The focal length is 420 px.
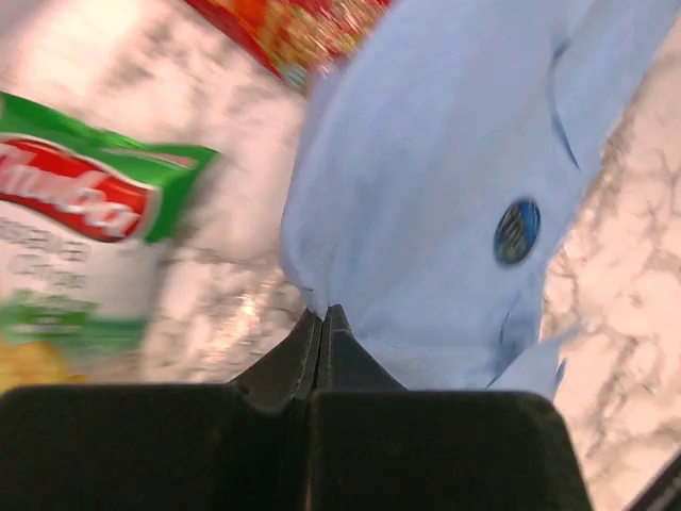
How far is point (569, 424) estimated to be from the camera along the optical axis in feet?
1.313

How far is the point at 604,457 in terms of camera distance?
1.328ft

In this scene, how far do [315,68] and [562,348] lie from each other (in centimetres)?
34.1

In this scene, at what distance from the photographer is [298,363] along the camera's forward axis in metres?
0.091

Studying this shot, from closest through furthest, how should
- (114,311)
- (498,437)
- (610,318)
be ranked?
(498,437)
(114,311)
(610,318)

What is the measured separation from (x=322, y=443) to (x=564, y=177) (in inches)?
16.19

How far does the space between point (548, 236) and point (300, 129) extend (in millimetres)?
247

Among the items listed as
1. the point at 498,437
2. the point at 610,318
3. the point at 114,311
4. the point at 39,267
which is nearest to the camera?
the point at 498,437

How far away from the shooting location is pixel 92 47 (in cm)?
35.7

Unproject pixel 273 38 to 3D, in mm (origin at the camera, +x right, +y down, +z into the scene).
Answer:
(-57, -182, 340)

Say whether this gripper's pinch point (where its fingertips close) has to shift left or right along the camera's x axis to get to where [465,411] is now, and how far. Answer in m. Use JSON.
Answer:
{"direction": "right", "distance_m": 0.016}

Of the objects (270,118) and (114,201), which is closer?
(114,201)

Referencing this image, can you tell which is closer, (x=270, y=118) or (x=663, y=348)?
(x=270, y=118)

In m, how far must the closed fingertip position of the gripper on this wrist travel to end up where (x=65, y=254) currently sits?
0.215

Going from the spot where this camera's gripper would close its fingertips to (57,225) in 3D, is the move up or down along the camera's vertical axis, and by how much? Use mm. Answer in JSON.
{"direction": "up", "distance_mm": 42}

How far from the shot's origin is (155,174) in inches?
11.53

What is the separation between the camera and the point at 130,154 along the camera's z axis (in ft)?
0.968

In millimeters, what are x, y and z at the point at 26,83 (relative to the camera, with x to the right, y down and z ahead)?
(-271, -151, 352)

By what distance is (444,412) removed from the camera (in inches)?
1.29

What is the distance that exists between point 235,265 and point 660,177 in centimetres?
41.8

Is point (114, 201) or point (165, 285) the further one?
point (165, 285)

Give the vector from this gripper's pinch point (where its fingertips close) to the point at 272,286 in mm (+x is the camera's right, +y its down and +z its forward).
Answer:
(-56, 5, 224)

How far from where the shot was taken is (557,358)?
0.397m

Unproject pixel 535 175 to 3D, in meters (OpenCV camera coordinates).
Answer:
(0.168, -0.075, 0.362)

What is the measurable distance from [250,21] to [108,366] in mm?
296

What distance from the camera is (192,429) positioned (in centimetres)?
3.2

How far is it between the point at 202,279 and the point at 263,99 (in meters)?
0.169
